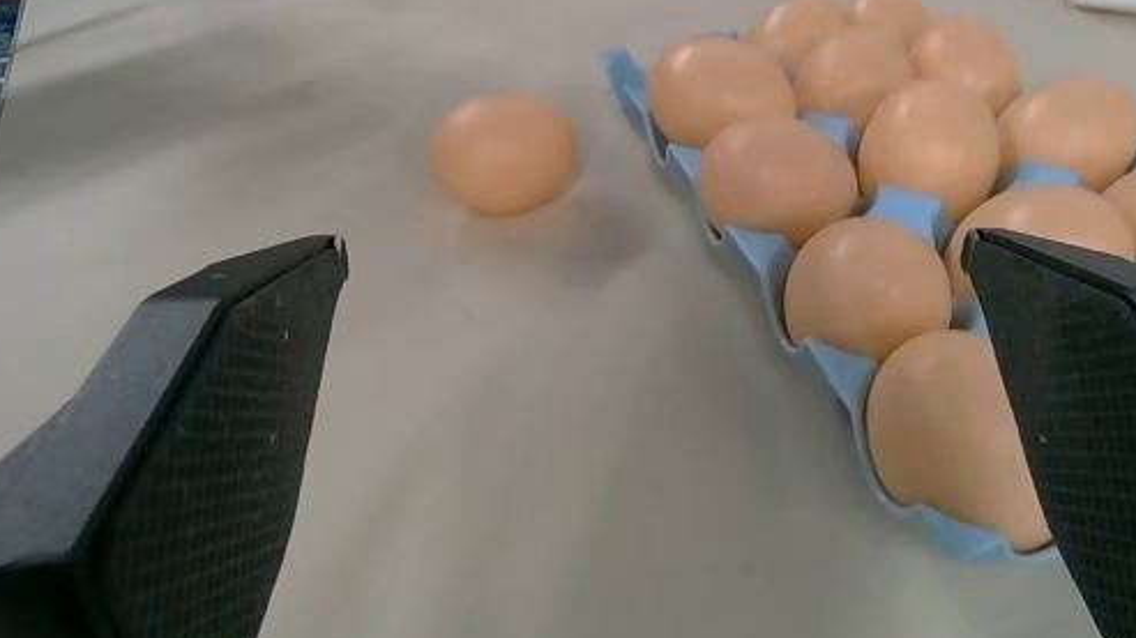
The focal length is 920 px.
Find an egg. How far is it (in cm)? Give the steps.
Position in the image: (865, 284)
Opposite edges: (790, 271), (951, 303)
Size in pixels = sqrt((951 - 790)^2 + (303 - 271)^2) = 164 px
Physical size ≈ 4.0 cm
Distance = focal length * physical size / size in pixels = 920 * 4.0 / 164 = 22.4 cm
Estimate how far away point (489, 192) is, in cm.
30.5
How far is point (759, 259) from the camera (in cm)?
25.3
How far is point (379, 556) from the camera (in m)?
0.203
